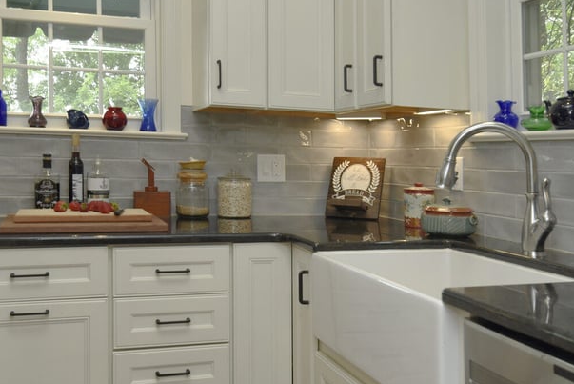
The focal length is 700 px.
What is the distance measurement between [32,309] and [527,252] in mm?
1661

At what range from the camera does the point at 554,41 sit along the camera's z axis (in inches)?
93.0

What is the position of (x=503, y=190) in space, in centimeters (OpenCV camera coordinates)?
(77, -1, 245)

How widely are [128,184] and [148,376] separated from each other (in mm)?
947

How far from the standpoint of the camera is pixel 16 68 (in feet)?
10.6

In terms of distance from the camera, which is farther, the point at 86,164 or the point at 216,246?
the point at 86,164

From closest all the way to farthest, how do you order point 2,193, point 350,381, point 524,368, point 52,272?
point 524,368 → point 350,381 → point 52,272 → point 2,193

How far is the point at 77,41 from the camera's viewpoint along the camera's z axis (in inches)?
130

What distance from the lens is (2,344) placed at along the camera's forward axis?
8.27 ft

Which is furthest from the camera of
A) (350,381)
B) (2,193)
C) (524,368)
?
(2,193)

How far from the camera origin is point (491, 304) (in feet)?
4.31

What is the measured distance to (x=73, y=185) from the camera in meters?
3.09

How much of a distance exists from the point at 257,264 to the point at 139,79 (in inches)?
47.2

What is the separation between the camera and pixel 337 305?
199 cm

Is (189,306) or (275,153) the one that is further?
(275,153)

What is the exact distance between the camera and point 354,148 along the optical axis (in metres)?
3.48

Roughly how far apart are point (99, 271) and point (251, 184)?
3.03 feet

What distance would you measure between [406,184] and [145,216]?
1153 mm

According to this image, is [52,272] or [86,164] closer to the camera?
[52,272]

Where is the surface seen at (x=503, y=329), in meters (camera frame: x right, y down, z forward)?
(0.41, 0.26, 1.32)

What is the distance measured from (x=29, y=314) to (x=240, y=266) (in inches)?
28.6

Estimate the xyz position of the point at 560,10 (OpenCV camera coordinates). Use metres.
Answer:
(0.95, -0.63, 2.34)

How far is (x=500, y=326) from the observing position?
52.2 inches
